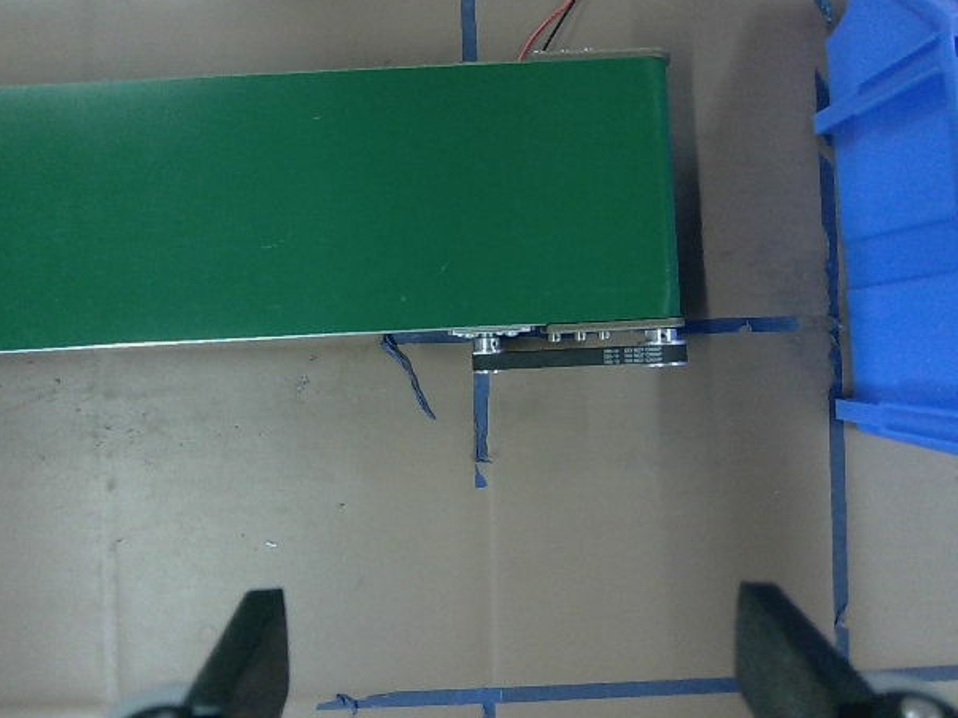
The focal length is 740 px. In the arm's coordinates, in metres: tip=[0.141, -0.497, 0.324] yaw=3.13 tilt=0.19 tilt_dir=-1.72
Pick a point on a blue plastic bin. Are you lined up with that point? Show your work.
Blue plastic bin: pixel (888, 118)
Spot straight below the gripper: (461, 460)
Error right in the image ≈ 0.248 m
Error up in the image ≈ 0.198 m
Image right, in the arm's axes = (cos(yaw), sin(yaw)) = (cos(3.13), sin(3.13)) = (-1.000, 0.012)
Image up, in the arm's axes = (-sin(yaw), cos(yaw)) = (-0.012, -1.000)
Move = error right · image right + error up · image up = 0.248 · (-1.000, 0.012) + 0.198 · (-0.012, -1.000) = (-0.250, -0.195) m
Goal = tip + move = (0.141, -0.497) + (-0.250, -0.195) = (-0.109, -0.692) m
Distance to move = √((-0.250)² + (-0.195)²) = 0.317 m
Lined up (within 0.02 m)? 0.317 ≥ 0.02, so no
